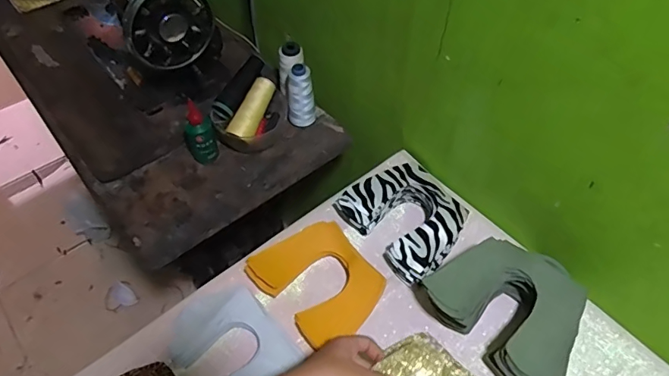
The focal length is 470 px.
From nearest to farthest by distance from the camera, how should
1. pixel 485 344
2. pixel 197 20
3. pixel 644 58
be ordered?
pixel 644 58 → pixel 485 344 → pixel 197 20

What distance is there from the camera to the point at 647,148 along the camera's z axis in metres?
0.449

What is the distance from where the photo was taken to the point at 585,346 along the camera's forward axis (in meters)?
0.582

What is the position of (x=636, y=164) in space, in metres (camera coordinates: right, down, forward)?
(0.302, -0.024, 0.466)

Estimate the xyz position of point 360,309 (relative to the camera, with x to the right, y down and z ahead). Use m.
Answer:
(0.034, 0.157, 0.608)

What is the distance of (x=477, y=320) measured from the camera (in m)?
0.601

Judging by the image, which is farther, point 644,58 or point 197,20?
point 197,20

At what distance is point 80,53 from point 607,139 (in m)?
0.914

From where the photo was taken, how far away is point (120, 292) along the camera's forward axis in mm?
1431

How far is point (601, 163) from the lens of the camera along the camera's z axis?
0.499 m

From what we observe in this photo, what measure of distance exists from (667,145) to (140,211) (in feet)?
2.208

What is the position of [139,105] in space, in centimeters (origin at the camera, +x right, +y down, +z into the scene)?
(-33.7, -14.3, 82.3)

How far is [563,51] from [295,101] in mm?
435

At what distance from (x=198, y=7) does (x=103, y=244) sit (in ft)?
3.566

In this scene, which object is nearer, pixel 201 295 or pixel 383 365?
pixel 383 365

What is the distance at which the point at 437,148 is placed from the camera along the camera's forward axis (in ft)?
2.302

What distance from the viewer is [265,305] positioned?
616mm

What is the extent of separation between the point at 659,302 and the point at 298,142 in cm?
54.8

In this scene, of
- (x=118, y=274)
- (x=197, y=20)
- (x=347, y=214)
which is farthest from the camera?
(x=118, y=274)

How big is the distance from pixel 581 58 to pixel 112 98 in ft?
2.427

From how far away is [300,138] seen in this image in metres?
0.805

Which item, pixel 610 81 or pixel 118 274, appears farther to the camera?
pixel 118 274

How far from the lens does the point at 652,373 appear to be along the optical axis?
1.841 feet
